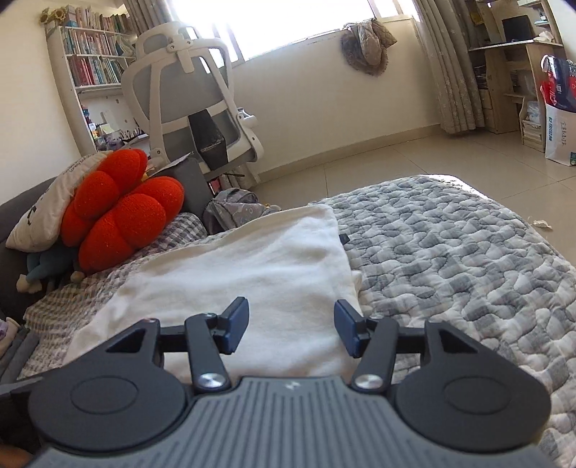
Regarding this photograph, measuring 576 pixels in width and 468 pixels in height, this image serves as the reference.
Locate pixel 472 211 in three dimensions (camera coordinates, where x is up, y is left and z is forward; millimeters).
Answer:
(29, -194, 236)

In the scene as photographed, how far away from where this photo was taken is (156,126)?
916 millimetres

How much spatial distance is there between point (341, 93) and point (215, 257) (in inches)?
81.21

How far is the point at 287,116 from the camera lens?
207.3 cm

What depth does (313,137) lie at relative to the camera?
7.003ft

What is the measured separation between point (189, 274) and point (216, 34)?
235.9cm

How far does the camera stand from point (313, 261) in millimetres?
234

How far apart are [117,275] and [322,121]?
79.66 inches

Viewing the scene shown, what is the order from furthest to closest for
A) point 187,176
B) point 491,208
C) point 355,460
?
1. point 187,176
2. point 491,208
3. point 355,460

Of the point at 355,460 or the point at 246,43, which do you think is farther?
the point at 246,43

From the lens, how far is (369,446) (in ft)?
0.118

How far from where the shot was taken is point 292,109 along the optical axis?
204.0 cm

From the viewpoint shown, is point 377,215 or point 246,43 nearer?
point 377,215

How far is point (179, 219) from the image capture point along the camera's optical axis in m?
0.747

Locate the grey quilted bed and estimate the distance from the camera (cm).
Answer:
(450,259), 19.4 cm

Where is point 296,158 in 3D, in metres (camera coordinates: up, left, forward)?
(0.688, -0.059, 2.234)

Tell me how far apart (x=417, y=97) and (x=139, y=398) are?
2407mm

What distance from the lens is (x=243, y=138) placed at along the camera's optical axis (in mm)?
1135

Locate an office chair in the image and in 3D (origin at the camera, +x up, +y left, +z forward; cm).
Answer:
(194, 104), at (55.3, 39.3, 96.0)
